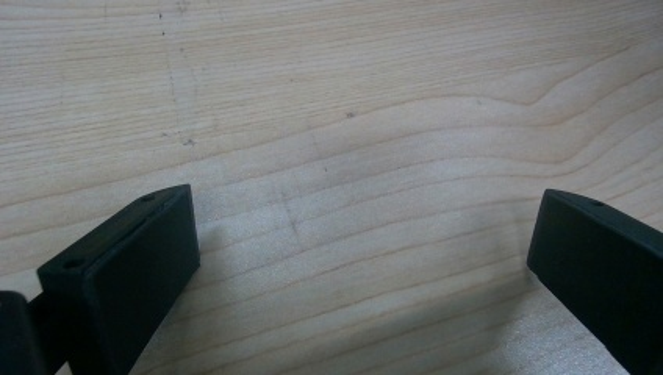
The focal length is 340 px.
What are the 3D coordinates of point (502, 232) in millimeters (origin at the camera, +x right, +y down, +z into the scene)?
(53, 14, 105)

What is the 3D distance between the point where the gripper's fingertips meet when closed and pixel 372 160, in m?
0.017

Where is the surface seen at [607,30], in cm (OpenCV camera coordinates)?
(11.8, -6.7, 14.4)

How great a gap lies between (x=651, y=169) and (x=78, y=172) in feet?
0.628

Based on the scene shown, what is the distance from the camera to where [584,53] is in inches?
5.42

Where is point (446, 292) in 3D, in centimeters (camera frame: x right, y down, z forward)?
(3.3, 3.0, 9.7)

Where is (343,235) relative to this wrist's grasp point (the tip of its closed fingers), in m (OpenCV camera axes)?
(-0.006, 0.007, -0.011)

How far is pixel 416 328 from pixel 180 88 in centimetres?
11.3

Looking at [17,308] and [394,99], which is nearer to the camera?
[17,308]

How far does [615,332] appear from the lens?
0.217 feet

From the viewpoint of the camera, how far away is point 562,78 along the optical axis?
132 millimetres

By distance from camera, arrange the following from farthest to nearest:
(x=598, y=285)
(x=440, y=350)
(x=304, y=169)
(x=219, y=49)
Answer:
1. (x=219, y=49)
2. (x=304, y=169)
3. (x=440, y=350)
4. (x=598, y=285)

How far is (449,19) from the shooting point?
143mm

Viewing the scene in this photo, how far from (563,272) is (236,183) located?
0.092 metres

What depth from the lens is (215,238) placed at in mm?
101

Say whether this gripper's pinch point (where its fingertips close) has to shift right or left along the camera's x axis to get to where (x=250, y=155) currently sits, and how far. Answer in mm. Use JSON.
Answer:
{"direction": "left", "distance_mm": 36}

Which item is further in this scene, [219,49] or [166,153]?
[219,49]

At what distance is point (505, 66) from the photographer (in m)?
0.133

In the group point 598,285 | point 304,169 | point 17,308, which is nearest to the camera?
point 17,308

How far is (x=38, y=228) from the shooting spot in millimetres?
100

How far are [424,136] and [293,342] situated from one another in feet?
0.257

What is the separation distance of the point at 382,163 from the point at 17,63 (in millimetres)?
139

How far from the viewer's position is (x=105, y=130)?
11.5 centimetres

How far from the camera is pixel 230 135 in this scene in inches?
4.56

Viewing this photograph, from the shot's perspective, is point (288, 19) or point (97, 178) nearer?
point (97, 178)

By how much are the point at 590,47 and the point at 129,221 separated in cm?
17.7

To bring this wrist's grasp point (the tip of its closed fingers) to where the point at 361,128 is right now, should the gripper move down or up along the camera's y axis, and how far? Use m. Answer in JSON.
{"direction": "up", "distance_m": 0.028}
